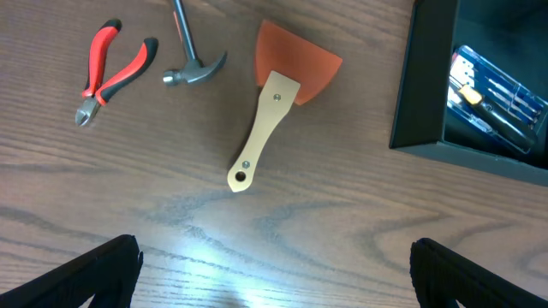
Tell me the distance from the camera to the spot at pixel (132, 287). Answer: Roughly 9.2 cm.
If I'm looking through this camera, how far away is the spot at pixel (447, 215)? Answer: Roughly 31.4 cm.
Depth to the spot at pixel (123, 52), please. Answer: Roughly 28.3 cm.
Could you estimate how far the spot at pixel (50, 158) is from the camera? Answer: Roughly 26.7 cm.
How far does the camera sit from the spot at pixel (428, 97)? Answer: Roughly 26.2 cm.
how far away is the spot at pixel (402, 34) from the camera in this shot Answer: Roughly 32.4 cm.
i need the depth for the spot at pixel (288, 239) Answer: Roughly 28.9 cm.
